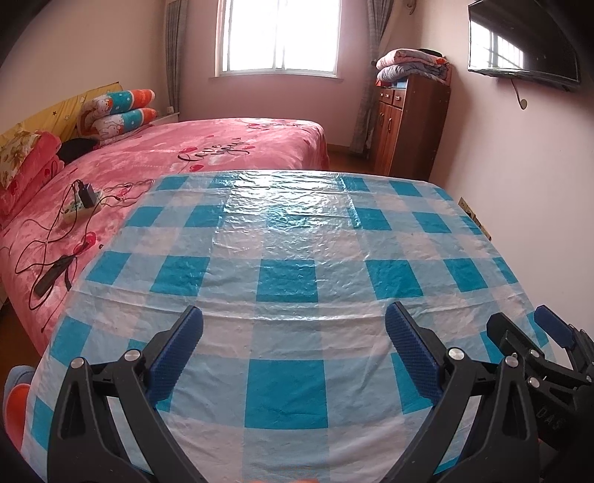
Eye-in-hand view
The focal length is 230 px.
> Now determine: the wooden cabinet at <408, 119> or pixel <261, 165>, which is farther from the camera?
The wooden cabinet at <408, 119>.
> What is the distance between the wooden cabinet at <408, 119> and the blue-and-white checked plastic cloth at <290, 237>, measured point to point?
~1.365 meters.
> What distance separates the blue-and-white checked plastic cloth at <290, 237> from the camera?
~0.272 meters.
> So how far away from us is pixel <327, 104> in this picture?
~2.090 meters.
